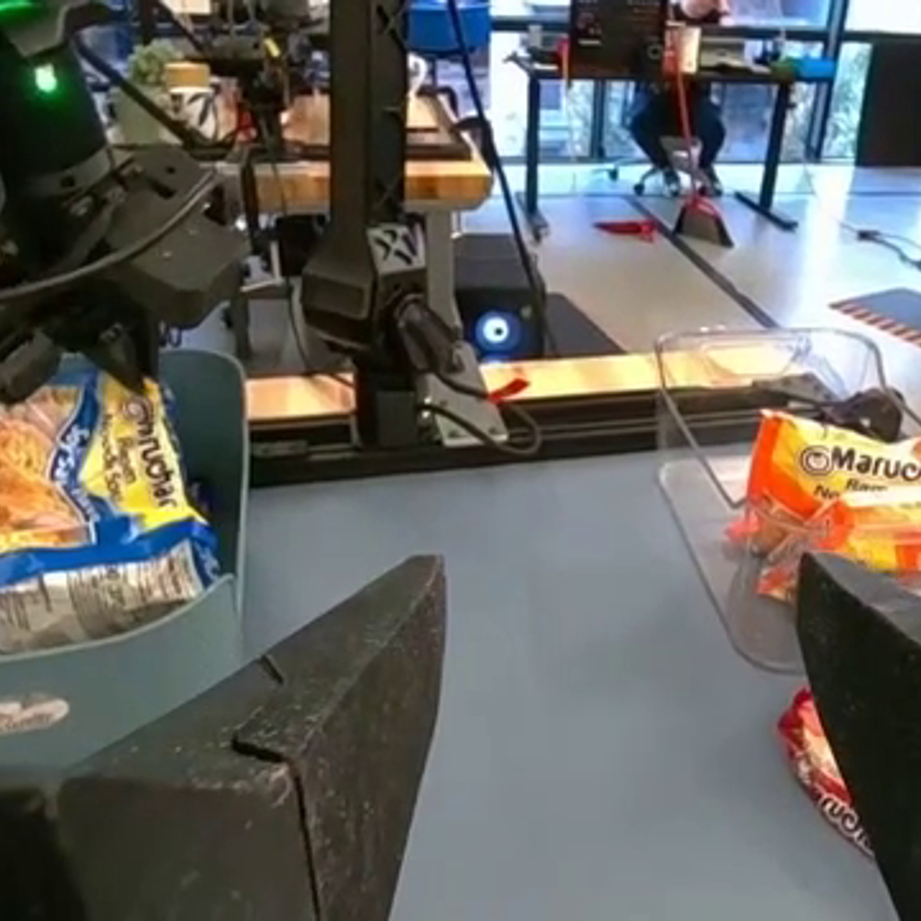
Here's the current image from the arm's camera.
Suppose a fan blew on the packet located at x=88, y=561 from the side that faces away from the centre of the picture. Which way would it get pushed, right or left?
right
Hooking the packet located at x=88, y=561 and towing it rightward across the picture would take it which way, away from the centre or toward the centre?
toward the centre
